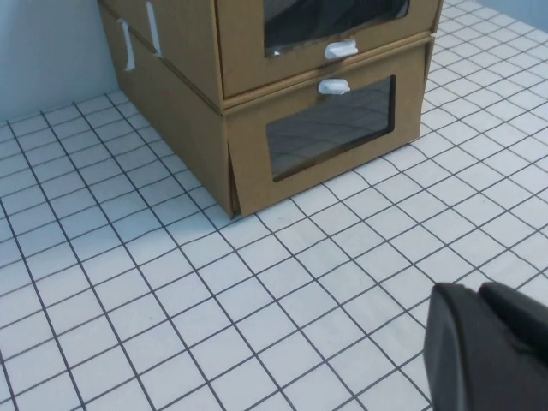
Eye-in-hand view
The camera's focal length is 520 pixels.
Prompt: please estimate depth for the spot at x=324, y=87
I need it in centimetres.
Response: approximately 52.3cm

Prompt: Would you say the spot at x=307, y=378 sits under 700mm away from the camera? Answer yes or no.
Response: yes

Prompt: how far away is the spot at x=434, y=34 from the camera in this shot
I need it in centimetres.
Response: approximately 57.5cm

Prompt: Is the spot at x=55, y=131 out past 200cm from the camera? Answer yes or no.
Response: no

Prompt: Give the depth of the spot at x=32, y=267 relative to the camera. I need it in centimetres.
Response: approximately 52.8cm

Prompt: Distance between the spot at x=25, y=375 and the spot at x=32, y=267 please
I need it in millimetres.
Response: approximately 123mm

